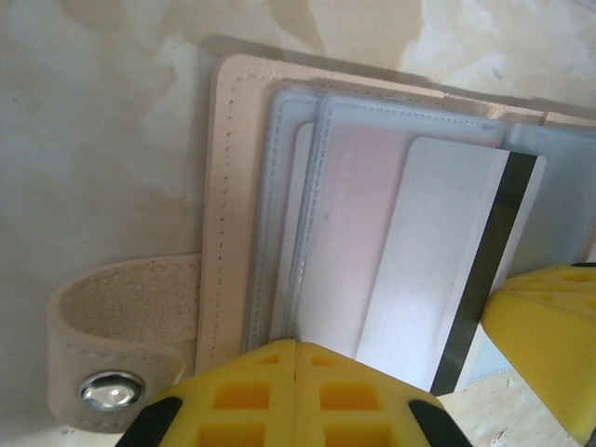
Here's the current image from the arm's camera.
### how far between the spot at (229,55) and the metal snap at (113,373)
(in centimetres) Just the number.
6.2

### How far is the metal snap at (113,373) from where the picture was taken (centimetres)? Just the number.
6.3

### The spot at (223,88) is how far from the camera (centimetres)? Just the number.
7.0

